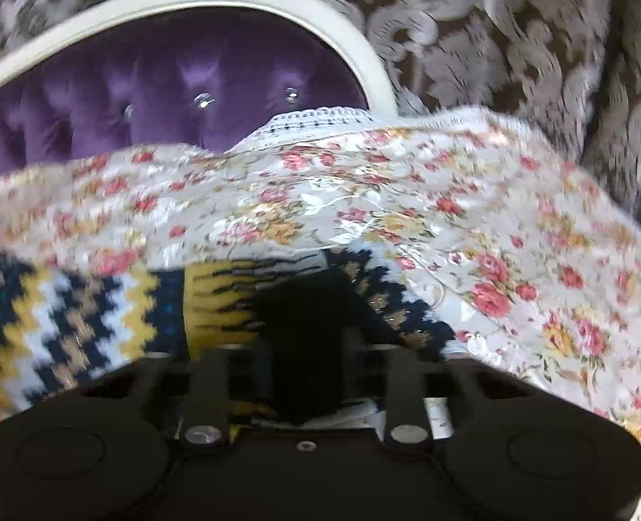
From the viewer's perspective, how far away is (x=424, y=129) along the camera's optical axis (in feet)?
1.128

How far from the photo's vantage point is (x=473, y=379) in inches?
2.96

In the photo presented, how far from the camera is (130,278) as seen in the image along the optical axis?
0.184 meters

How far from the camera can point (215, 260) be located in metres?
0.199

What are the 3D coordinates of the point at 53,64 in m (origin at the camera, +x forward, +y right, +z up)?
(0.283, -0.321, 0.237)

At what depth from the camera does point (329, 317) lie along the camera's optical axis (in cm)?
14.9

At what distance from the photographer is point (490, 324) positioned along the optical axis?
16.6 centimetres

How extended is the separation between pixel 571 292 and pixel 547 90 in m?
0.284

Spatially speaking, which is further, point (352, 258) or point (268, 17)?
point (268, 17)

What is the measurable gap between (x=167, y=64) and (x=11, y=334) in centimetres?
30.1

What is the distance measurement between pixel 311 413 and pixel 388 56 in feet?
1.265

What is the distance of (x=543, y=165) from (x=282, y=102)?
0.285 m

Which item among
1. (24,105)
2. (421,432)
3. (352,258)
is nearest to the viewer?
(421,432)

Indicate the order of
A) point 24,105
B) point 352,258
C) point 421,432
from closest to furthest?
1. point 421,432
2. point 352,258
3. point 24,105

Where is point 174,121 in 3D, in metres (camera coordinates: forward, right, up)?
(0.338, -0.158, 0.151)

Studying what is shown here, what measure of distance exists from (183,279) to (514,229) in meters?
0.224

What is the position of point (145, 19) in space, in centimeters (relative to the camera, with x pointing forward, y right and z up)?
(28.2, -18.9, 26.3)

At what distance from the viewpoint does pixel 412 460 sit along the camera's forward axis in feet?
0.167

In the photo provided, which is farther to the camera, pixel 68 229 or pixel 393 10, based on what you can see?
pixel 393 10

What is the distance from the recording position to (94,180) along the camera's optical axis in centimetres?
28.5

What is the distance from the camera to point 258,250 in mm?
208

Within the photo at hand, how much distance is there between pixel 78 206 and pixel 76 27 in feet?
0.812

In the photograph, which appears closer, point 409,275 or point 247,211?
point 409,275
